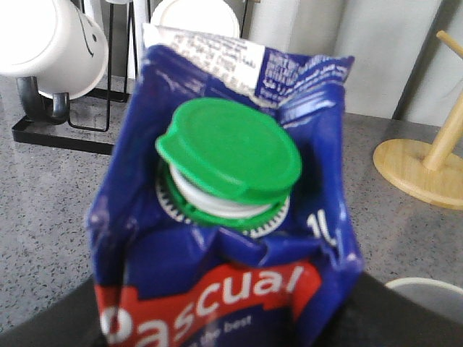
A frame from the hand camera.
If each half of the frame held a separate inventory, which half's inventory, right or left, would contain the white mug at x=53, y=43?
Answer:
left
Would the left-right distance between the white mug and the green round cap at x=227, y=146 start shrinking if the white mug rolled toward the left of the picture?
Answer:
no
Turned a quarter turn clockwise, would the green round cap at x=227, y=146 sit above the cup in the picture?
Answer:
yes
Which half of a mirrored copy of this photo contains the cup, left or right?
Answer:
left
